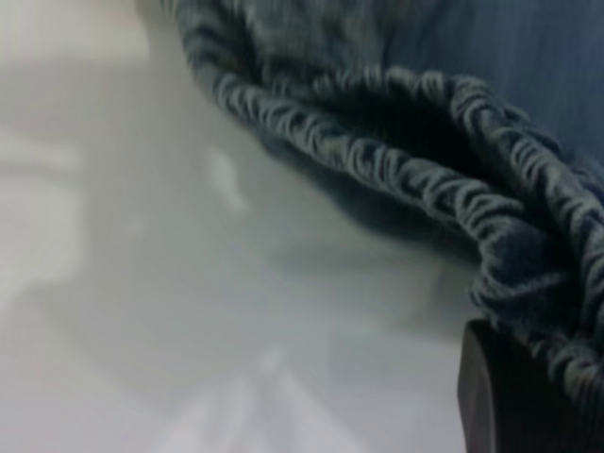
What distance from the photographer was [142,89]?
19.9 cm

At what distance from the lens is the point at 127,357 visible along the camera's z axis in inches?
7.86

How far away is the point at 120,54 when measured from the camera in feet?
0.643

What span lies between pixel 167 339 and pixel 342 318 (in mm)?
70

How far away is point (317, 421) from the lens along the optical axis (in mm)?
232

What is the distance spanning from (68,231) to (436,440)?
0.577ft

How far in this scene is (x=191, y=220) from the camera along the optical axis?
0.208 metres

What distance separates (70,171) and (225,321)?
0.245ft

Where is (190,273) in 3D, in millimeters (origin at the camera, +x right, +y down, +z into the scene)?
(-43, 14, 208)

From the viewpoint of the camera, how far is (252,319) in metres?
0.219

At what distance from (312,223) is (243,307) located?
43mm

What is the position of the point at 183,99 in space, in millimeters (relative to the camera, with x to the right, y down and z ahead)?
(-44, -47, 204)

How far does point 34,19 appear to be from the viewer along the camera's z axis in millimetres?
185

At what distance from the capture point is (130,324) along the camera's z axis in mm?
200

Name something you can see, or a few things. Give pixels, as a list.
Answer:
- ruched waistband [396, 142]
